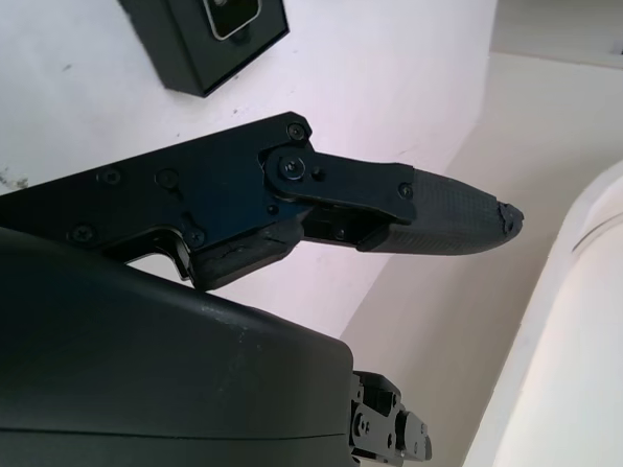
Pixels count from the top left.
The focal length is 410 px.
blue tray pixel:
Blue tray not found.
